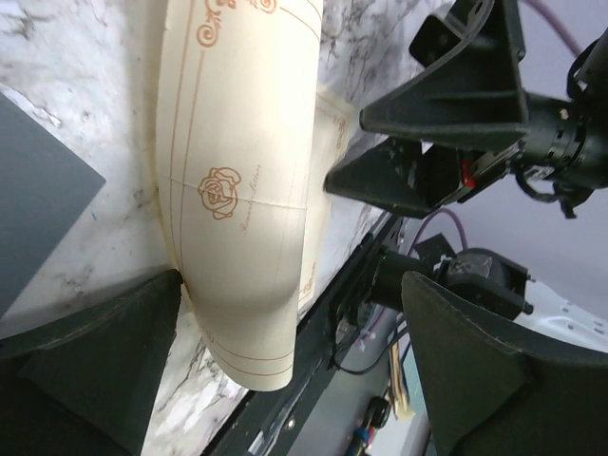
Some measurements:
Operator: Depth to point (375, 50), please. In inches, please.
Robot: Depth: 11.0 in.
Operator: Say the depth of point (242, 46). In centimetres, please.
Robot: Point (242, 46) sits about 11.4 cm away.
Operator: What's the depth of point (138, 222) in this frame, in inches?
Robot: I'd estimate 5.1 in.
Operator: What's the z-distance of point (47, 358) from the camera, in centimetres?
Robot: Roughly 7.2 cm from the viewpoint.
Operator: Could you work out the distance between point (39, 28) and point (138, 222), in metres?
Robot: It comes to 0.062 m.
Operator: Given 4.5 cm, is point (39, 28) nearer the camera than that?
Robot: no
